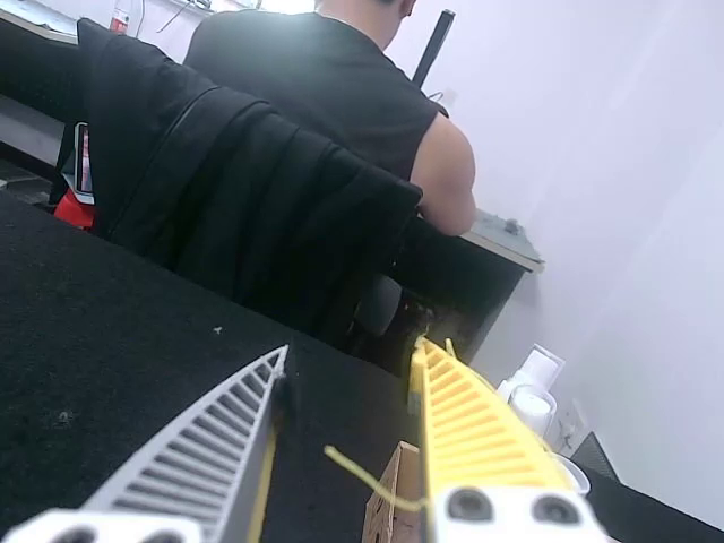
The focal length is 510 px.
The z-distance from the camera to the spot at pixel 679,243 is 134.0 cm.
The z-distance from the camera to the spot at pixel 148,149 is 51.9 cm.
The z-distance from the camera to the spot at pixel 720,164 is 131.4 cm.
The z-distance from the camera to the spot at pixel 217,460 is 9.3 cm.
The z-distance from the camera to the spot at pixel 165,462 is 9.1 cm.
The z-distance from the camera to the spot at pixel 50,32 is 177.4 cm.
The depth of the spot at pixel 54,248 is 42.5 cm.
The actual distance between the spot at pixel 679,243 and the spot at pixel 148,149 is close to 134.3 cm.
